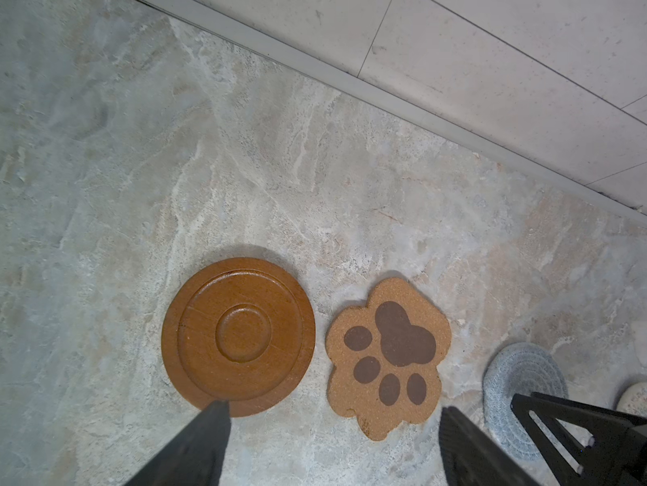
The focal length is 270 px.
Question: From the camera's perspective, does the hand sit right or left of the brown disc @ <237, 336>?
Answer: right

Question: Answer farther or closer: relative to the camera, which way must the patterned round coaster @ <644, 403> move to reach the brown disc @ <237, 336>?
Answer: closer

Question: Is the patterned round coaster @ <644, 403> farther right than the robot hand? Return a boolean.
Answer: True

